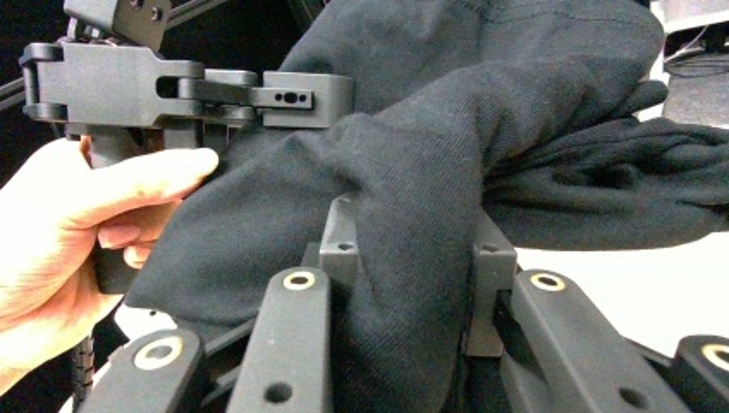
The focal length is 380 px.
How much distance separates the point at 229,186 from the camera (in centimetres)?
12.2

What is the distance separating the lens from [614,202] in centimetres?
12.5

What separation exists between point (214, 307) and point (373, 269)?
61 millimetres

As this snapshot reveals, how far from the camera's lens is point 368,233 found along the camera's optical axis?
0.07 m

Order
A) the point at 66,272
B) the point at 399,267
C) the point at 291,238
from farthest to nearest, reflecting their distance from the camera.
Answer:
the point at 66,272 > the point at 291,238 > the point at 399,267

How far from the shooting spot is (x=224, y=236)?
0.11 m

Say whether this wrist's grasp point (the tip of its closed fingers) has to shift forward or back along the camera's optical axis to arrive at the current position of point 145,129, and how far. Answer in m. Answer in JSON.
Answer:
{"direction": "forward", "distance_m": 0.058}

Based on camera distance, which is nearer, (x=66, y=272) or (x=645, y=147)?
(x=645, y=147)

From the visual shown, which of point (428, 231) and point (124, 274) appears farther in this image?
point (124, 274)

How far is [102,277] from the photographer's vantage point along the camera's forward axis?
176mm

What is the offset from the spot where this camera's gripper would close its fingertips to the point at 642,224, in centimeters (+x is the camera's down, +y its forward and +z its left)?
(0.0, 1.5, -8.7)

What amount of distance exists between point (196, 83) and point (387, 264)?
0.11 meters

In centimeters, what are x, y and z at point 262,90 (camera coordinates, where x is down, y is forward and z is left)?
(-4.9, 15.8, 4.3)

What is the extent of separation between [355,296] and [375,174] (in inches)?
1.01

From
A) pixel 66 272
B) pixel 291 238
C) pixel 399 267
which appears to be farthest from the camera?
pixel 66 272

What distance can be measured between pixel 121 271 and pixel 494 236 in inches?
6.84

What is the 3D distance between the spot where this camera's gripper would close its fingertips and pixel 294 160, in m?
0.04

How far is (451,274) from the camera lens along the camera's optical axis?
0.07m

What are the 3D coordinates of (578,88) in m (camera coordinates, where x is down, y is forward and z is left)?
(-0.034, 0.106, -0.061)

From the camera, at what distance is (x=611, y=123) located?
0.13m

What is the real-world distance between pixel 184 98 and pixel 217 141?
0.03m

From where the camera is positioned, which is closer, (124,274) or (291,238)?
(291,238)

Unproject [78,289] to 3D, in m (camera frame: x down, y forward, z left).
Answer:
(0.038, 0.168, 0.129)

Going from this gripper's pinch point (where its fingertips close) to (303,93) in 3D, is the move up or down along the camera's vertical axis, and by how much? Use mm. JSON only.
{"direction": "up", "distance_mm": 55}

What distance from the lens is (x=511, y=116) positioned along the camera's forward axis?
0.303ft

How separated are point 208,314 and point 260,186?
0.134 feet

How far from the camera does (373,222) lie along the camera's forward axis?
0.08 metres
